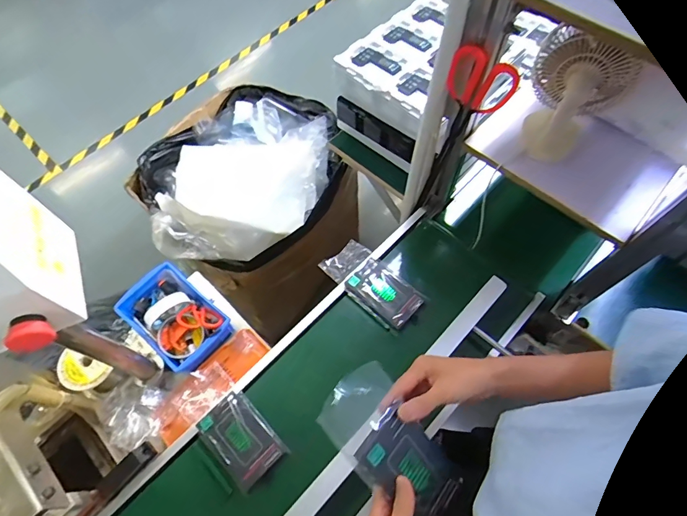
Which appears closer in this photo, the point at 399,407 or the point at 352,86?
the point at 399,407

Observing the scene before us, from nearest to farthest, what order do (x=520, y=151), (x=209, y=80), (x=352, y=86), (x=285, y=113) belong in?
1. (x=520, y=151)
2. (x=352, y=86)
3. (x=285, y=113)
4. (x=209, y=80)

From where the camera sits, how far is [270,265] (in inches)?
49.87

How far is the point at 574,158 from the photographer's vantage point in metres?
0.706

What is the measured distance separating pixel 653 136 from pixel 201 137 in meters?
1.133

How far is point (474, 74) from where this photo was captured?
1.964ft

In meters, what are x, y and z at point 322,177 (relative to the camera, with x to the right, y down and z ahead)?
(-0.063, -0.240, 1.219)

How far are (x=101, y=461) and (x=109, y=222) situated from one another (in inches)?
65.36

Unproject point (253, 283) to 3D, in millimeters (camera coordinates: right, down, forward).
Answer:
(-283, 81, 1286)

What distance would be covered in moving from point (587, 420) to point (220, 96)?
4.279ft

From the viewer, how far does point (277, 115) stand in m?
1.253

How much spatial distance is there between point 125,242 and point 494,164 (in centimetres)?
198.9

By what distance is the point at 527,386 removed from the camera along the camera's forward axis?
1.512ft

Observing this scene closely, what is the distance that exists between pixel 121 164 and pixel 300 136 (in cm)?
124.5

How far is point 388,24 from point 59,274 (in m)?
0.827

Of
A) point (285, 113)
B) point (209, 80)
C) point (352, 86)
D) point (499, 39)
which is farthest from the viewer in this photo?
point (209, 80)

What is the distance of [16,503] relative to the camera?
0.460 m

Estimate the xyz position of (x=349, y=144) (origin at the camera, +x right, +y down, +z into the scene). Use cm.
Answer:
(1.6, -30.4, 110.6)

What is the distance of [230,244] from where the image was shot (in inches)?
41.98

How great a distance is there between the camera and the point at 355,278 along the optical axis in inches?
30.15

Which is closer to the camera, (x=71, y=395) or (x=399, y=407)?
(x=399, y=407)

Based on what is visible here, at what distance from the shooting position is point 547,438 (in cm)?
38.7

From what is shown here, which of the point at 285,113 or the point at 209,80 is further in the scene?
the point at 209,80
